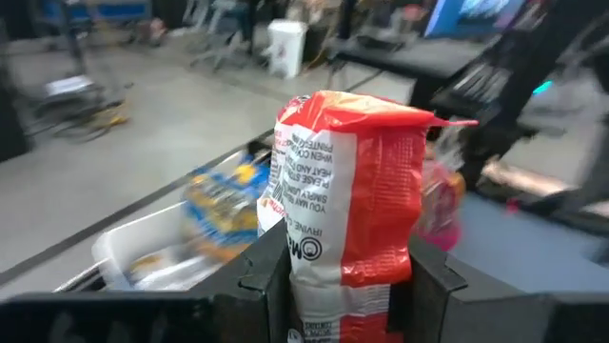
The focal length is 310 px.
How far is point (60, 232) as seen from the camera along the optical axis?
4.877 feet

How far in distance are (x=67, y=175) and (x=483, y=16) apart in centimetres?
227.8

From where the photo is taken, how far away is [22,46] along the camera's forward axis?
355.2 cm

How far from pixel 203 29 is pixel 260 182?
4215mm

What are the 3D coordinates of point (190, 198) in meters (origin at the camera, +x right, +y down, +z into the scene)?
(-0.133, 0.028, 0.353)

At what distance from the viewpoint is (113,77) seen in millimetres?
3355

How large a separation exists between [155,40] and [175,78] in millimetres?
1539

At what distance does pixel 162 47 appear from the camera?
460.1 cm

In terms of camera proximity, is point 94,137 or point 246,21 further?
point 246,21

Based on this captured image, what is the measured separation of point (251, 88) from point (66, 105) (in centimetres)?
174.7

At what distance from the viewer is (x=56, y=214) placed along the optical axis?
1.582 metres

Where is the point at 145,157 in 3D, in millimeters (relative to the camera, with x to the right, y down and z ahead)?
(-1123, -115, 2126)

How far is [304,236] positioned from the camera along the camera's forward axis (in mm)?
72

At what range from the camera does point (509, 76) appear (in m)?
0.487

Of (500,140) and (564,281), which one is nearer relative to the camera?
(564,281)

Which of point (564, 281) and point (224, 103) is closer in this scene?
point (564, 281)

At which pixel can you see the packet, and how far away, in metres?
(354, 163), 0.067 metres

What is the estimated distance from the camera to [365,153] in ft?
0.221
